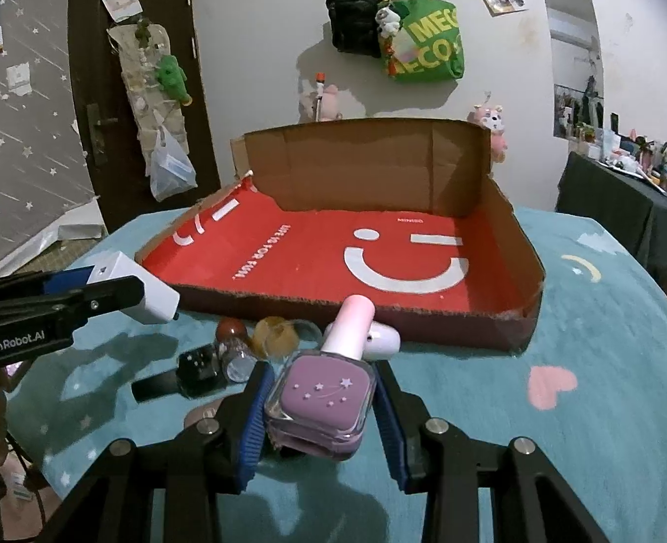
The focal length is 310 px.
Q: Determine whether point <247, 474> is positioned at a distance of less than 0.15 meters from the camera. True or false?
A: True
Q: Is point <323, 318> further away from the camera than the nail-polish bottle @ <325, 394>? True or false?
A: True
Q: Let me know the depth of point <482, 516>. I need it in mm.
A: Its depth is about 103 millimeters.
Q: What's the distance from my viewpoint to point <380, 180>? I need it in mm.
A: About 413 millimeters.
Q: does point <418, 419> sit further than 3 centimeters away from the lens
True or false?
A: True
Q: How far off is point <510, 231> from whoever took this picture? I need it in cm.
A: About 23.6 centimeters from the camera.
